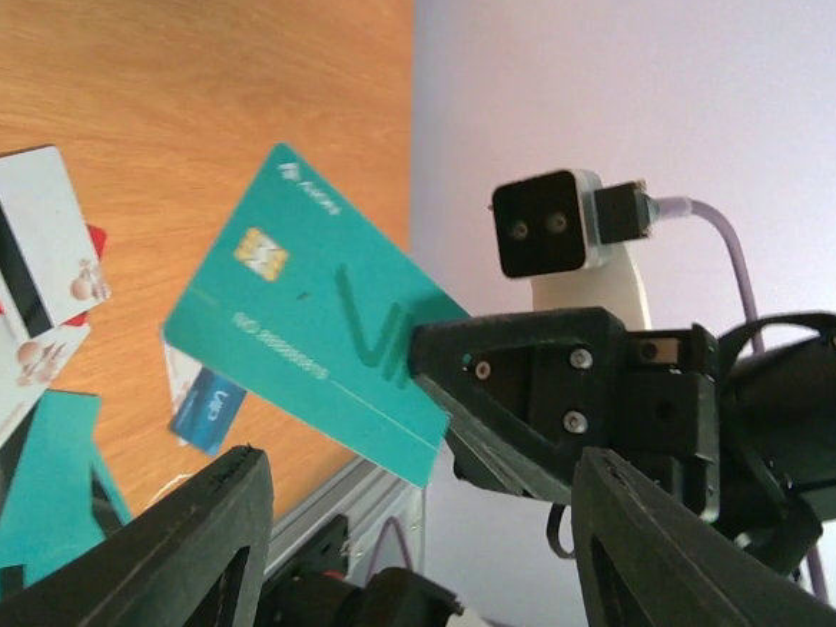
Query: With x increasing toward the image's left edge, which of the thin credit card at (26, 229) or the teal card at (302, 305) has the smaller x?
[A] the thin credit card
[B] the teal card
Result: B
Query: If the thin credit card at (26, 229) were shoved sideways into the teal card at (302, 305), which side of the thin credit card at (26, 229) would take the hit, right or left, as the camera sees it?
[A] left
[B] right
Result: B
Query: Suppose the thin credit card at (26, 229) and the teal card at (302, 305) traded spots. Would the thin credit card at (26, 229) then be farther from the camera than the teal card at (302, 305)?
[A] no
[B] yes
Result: A
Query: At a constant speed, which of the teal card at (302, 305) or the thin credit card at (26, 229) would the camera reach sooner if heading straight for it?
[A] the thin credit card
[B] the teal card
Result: B
